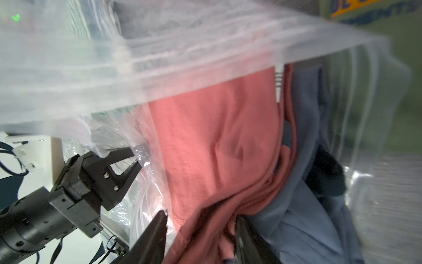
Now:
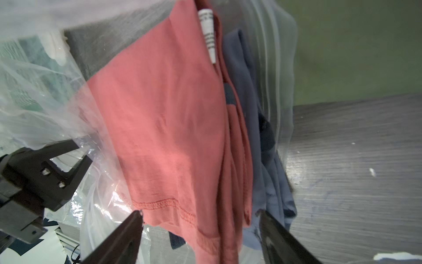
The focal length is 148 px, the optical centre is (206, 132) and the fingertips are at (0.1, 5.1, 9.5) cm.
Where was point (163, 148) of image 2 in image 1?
[212, 171]
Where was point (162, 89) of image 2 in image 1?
[220, 117]
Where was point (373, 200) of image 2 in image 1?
out of view
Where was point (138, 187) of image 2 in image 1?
[182, 203]
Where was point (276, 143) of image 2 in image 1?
[347, 189]
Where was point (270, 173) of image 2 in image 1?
[334, 223]
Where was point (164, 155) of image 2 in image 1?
[212, 177]
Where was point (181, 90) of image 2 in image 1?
[238, 121]
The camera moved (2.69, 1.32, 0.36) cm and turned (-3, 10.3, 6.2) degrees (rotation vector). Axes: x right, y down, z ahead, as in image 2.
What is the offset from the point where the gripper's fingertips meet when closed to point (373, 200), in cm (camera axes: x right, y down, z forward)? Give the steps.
In image 1: out of view, so can't triangulate
Depth ≈ 11.1 cm
Right of the camera ≈ 12.7 cm
Down from the camera ≈ 4.8 cm
Offset = (right, down, depth) - fingertips = (12.7, 4.8, 11.1) - (0.1, 5.1, 9.5) = (12.6, -0.3, 1.6) cm
Is that point where the fingertips would close? no
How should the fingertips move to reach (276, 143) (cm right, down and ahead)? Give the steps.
In image 1: (347, 189)
Lens distortion: small
Without the rotation = (347, 189) rotated by (3, -10.3, -6.2) degrees = (306, 161)
Disparity in x = 306 - 276 = 30 px
Pixels from centre = 306 - 206 = 100 px
Depth = (focal length · move right - pixels from centre · move ahead) / disparity = (148 · 2.69 - 100 · 0.36) / 30 = (398.12 - 36) / 30 = 362.12 / 30 = 12.1 cm
Right of the camera = (x - centre x) · depth / focal length = (276 - 206) · 12.1 / 148 = 5.7 cm
Down from the camera = (y - centre y) · depth / focal length = (143 - 132) · 12.1 / 148 = 0.9 cm
Offset = (right, down, depth) - fingertips = (5.7, 0.9, 12.1) - (0.1, 5.1, 9.5) = (5.6, -4.2, 2.6) cm
Is that point where the fingertips would close? no
